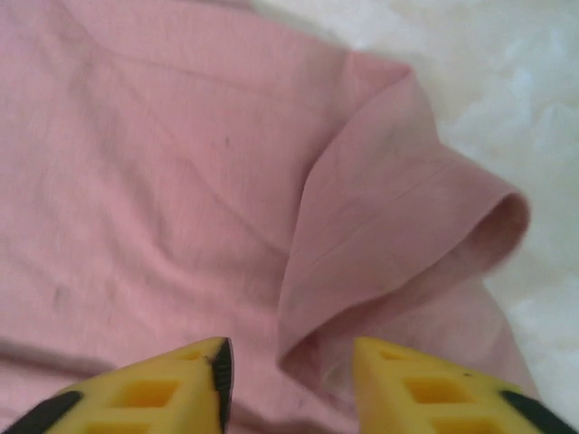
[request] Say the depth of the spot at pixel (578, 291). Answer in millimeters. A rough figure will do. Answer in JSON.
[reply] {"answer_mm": 140}
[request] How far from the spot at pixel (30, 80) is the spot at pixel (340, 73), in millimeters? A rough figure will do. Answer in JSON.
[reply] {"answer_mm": 118}
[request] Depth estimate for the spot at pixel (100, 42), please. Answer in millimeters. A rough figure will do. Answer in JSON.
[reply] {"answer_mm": 134}
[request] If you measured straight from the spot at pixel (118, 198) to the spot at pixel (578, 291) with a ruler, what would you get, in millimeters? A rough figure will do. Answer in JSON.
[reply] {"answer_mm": 184}
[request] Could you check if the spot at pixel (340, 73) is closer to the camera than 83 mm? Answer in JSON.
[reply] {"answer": false}
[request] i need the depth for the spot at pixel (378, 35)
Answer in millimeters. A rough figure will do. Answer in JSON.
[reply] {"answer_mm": 137}
